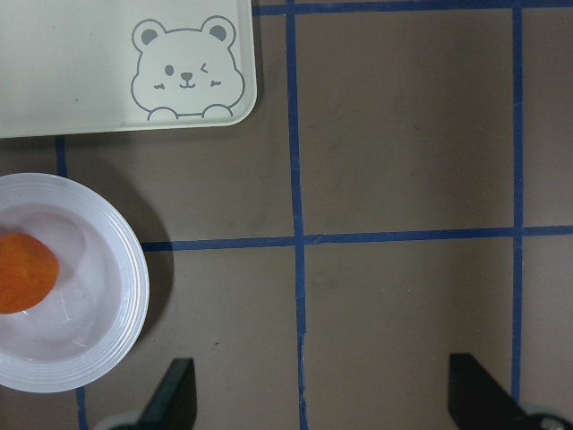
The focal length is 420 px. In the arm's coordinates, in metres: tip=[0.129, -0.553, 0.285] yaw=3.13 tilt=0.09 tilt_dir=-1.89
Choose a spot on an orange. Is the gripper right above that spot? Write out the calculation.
Orange: pixel (29, 264)
Where the gripper would land: (292, 262)
Offset right in the image ≈ -0.259 m
Offset up in the image ≈ 0.010 m
Image right, in the arm's axes = (cos(yaw), sin(yaw)) = (cos(3.13), sin(3.13)) = (-1.000, 0.012)
Image up, in the arm's axes = (-sin(yaw), cos(yaw)) = (-0.012, -1.000)
Move = offset right × image right + offset up × image up = -0.259 × (-1.000, 0.012) + 0.010 × (-0.012, -1.000) = (0.259, -0.013) m
Goal = tip + move = (0.129, -0.553) + (0.259, -0.013) = (0.388, -0.566) m
Length of the move = √(0.259² + (-0.013)²) = 0.259 m
Lined up (within 0.02 m)? 0.259 ≥ 0.02, so no
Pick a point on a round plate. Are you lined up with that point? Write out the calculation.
Round plate: pixel (60, 344)
Where the gripper would land: (292, 262)
Offset right in the image ≈ -0.251 m
Offset up in the image ≈ -0.081 m
Image right, in the arm's axes = (cos(yaw), sin(yaw)) = (cos(3.13), sin(3.13)) = (-1.000, 0.012)
Image up, in the arm's axes = (-sin(yaw), cos(yaw)) = (-0.012, -1.000)
Move = offset right × image right + offset up × image up = -0.251 × (-1.000, 0.012) + (-0.081) × (-0.012, -1.000) = (0.252, 0.078) m
Goal = tip + move = (0.129, -0.553) + (0.252, 0.078) = (0.381, -0.475) m
Length of the move = √(0.252² + 0.078²) = 0.264 m
Lined up (within 0.02 m)? 0.264 ≥ 0.02, so no
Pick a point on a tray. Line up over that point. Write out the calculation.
Tray: pixel (90, 66)
Where the gripper would land: (292, 262)
Offset right in the image ≈ -0.203 m
Offset up in the image ≈ 0.209 m
Image right, in the arm's axes = (cos(yaw), sin(yaw)) = (cos(3.13), sin(3.13)) = (-1.000, 0.012)
Image up, in the arm's axes = (-sin(yaw), cos(yaw)) = (-0.012, -1.000)
Move = offset right × image right + offset up × image up = -0.203 × (-1.000, 0.012) + 0.209 × (-0.012, -1.000) = (0.200, -0.211) m
Goal = tip + move = (0.129, -0.553) + (0.200, -0.211) = (0.329, -0.764) m
Length of the move = √(0.200² + (-0.211)²) = 0.291 m
Lined up before moving (within 0.02 m)? 0.291 ≥ 0.02, so no
